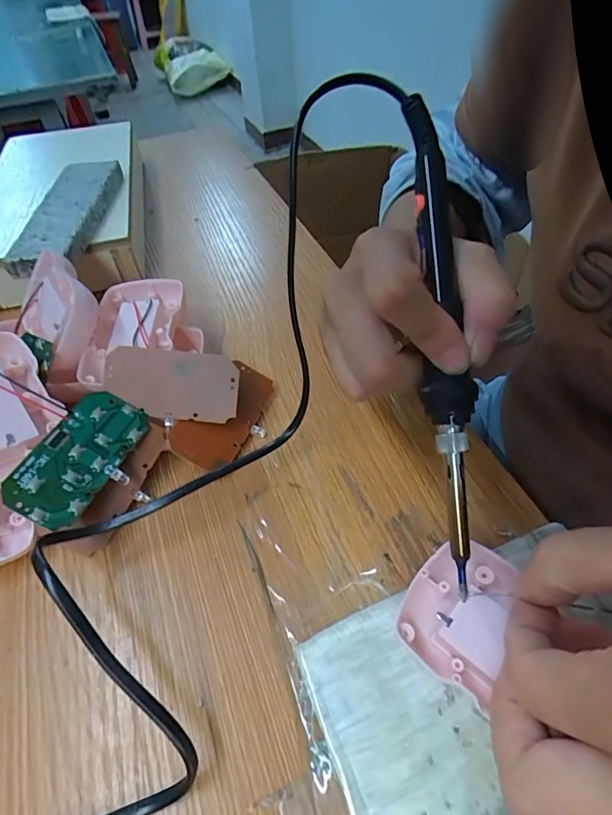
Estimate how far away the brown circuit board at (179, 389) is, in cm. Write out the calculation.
Endpoints: (103, 378), (238, 390)
Real span ≈ 7.7 cm
Span in pixels = √((238 - 103)² + (390 - 378)²) = 136 px
Focal length ≈ 450 px
Depth = focal length · real span / span in pixels = 450 · 7.7 / 136 = 25.5 cm
